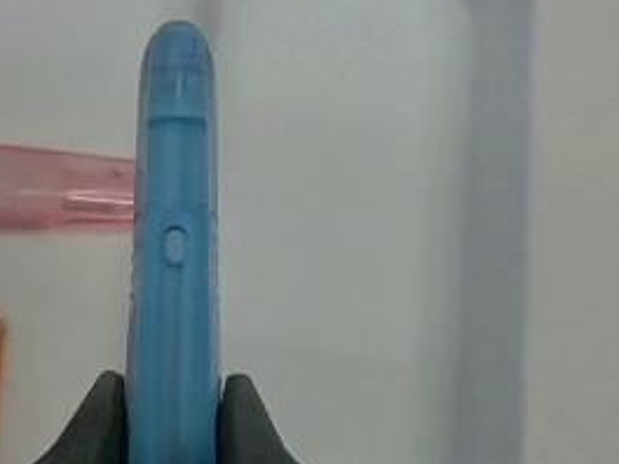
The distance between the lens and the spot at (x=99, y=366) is 28 cm.
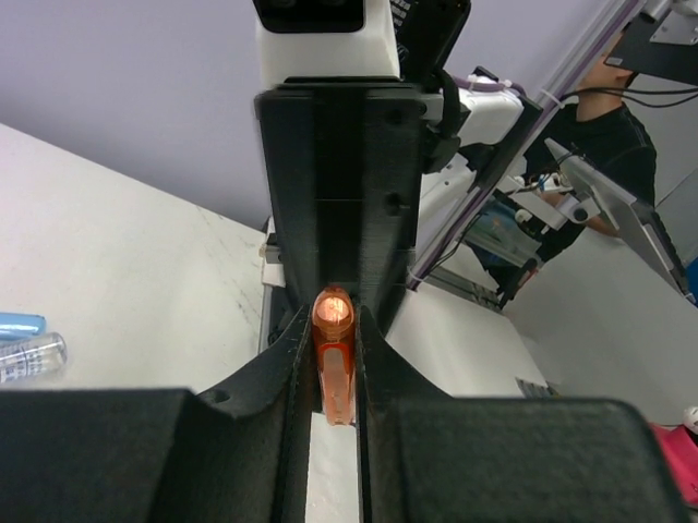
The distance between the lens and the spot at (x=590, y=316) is 215 cm.
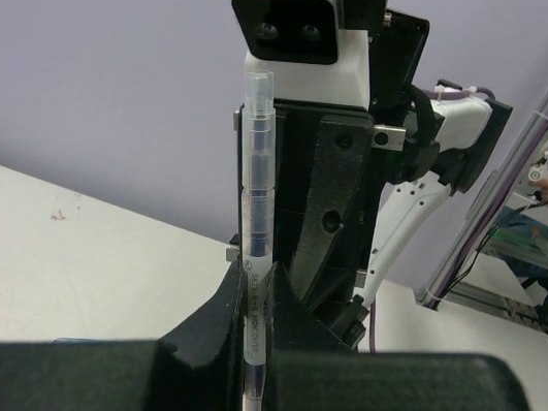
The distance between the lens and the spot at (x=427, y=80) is 68 cm.
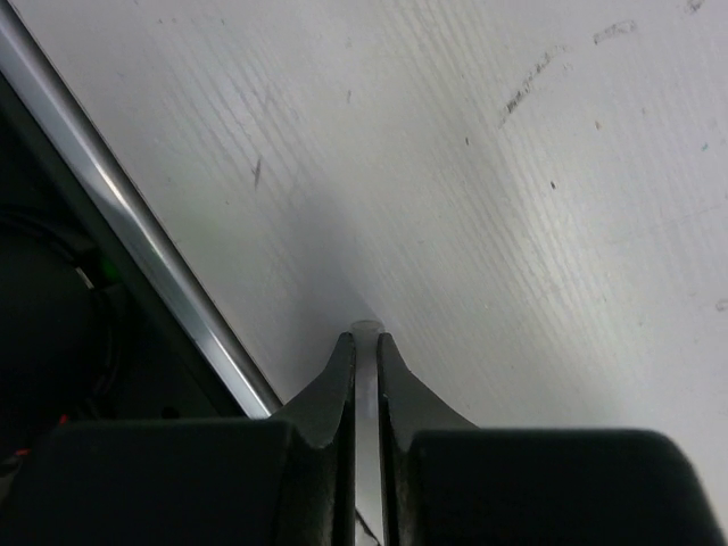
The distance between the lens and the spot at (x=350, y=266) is 14 cm.
